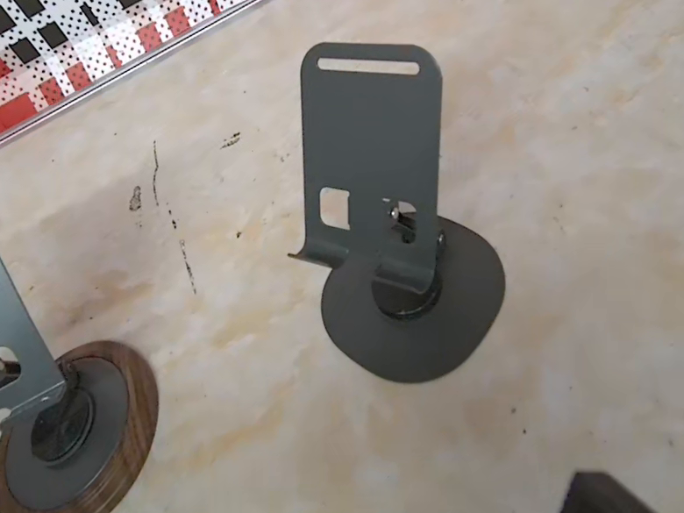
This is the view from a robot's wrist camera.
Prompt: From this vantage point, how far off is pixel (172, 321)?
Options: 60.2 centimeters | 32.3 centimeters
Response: 32.3 centimeters

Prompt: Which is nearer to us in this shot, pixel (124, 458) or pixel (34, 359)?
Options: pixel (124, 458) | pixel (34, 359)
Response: pixel (34, 359)

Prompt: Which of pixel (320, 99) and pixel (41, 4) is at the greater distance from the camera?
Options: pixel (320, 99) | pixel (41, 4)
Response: pixel (41, 4)

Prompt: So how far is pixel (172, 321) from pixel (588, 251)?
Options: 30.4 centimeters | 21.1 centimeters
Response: 21.1 centimeters

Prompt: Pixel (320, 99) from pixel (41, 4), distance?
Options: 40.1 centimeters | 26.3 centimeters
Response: 40.1 centimeters

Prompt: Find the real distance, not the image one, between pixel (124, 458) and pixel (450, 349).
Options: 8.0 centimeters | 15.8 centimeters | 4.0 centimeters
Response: 15.8 centimeters

